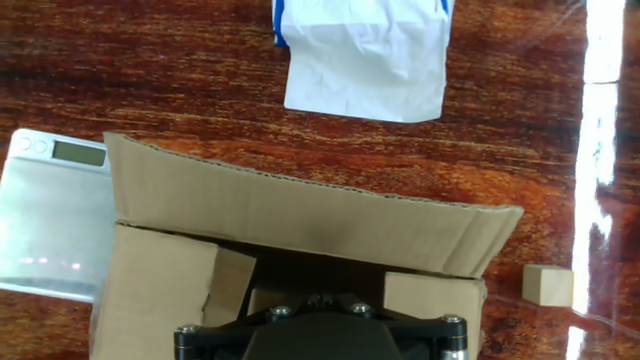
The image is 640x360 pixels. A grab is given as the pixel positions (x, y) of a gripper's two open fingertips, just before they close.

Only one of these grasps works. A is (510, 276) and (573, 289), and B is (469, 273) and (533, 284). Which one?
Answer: A

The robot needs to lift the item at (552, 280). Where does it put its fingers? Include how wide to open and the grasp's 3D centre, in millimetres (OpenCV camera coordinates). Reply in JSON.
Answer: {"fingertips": [[537, 325], [542, 239]], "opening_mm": 76, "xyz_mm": [191, 85, 401]}

